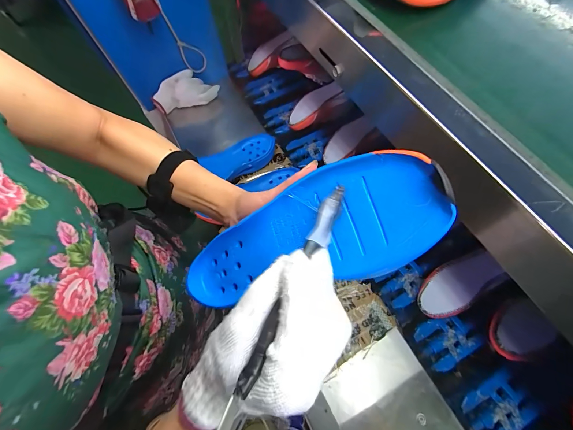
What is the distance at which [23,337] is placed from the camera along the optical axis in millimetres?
166

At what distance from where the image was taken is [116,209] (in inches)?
14.85

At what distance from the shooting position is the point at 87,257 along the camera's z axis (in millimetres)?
213

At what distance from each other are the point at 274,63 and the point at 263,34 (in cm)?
18.8

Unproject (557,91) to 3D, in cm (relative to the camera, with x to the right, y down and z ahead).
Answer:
(28.2, -12.8, 28.6)

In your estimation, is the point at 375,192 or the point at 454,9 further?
the point at 454,9

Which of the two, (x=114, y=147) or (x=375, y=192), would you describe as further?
(x=114, y=147)

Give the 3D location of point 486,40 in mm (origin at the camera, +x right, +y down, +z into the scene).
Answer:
(240, -209, 329)

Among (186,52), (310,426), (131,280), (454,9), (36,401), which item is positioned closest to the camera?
(36,401)

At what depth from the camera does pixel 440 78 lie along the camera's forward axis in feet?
1.030

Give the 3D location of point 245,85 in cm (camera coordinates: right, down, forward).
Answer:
(-13.8, -43.5, 91.8)

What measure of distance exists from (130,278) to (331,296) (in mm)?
248

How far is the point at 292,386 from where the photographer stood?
17.1 cm

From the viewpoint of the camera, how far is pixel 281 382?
0.552ft

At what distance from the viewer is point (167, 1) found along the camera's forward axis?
698mm

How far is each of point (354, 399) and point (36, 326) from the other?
1.694 ft

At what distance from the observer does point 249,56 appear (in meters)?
0.953

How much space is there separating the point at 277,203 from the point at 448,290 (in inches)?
19.36

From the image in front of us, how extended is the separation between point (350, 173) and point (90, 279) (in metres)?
0.226

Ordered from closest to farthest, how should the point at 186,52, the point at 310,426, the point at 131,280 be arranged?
the point at 131,280 < the point at 310,426 < the point at 186,52

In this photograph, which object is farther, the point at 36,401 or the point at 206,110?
the point at 206,110

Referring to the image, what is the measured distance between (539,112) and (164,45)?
805 millimetres

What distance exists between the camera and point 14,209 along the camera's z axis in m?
0.168
